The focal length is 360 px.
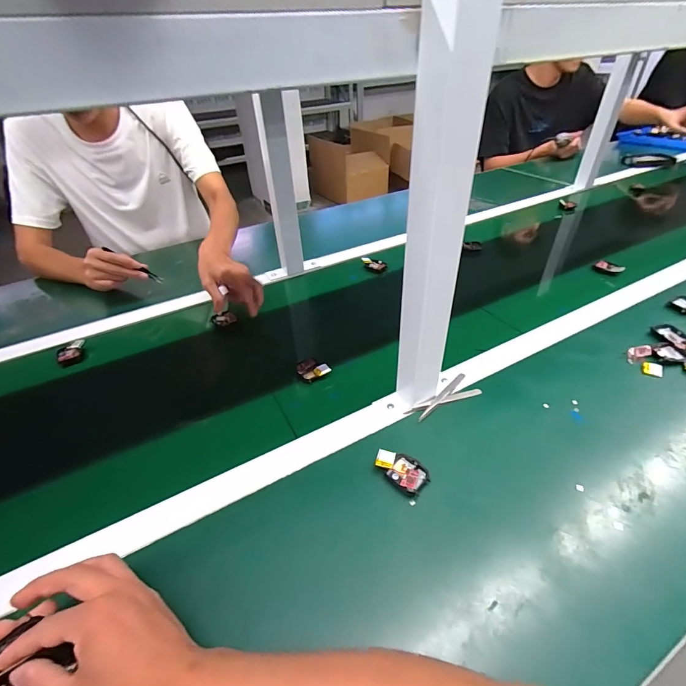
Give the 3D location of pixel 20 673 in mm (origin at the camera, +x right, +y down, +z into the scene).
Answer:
(-222, 228, 250)

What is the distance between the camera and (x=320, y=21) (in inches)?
9.27

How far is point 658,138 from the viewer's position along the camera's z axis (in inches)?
53.97

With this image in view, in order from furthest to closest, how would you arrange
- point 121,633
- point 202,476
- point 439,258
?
point 202,476 → point 439,258 → point 121,633

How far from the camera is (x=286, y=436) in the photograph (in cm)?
46.5

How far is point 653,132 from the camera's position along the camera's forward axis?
1.393m

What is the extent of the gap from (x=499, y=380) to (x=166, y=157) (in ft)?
2.837

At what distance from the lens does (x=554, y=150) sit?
50.99 inches

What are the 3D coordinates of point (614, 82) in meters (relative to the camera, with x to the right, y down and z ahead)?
(0.685, -0.657, 0.921)

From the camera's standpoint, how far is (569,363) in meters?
0.521

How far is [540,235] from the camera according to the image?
1.673m

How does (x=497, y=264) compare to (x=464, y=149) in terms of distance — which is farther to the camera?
(x=497, y=264)

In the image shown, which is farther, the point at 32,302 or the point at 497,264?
the point at 497,264

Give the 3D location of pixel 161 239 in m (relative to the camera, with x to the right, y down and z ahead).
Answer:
(-0.466, -0.265, 0.935)

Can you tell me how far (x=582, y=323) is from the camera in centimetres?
59.1

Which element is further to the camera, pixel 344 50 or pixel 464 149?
pixel 464 149

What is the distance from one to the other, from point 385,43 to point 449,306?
240 mm

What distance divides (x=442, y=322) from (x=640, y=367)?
1.095ft

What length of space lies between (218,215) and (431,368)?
0.600 m

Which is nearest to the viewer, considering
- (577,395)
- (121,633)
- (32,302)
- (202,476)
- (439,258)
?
(121,633)

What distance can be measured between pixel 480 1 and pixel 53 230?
0.942 meters

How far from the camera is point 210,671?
245 mm

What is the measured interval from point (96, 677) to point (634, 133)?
2.060m
